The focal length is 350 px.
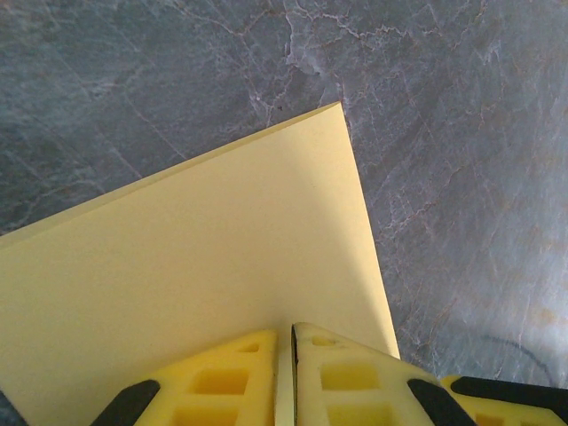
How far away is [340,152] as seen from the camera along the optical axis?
109mm

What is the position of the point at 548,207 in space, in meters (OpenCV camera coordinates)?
(0.209, -0.005, 0.269)

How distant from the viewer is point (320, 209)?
10.4 centimetres

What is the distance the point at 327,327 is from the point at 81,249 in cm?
7.5

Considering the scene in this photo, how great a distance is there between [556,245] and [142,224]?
343 millimetres

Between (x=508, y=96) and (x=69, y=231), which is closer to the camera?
(x=69, y=231)

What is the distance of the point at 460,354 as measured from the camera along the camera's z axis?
180 mm

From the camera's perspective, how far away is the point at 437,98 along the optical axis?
0.15m

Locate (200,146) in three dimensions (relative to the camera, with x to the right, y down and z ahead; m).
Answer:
(-0.018, -0.015, 0.080)

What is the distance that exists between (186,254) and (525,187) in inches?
9.59

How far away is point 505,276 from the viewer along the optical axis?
8.54 inches

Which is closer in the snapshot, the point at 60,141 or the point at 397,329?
the point at 60,141

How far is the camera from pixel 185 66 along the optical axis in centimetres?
7.6

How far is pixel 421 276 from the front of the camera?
0.15 metres

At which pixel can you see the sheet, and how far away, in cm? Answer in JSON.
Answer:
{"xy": [214, 240], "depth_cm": 8.2}

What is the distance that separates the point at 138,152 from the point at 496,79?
198 millimetres

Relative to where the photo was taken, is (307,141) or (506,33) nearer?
(307,141)

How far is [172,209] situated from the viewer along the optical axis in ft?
0.24
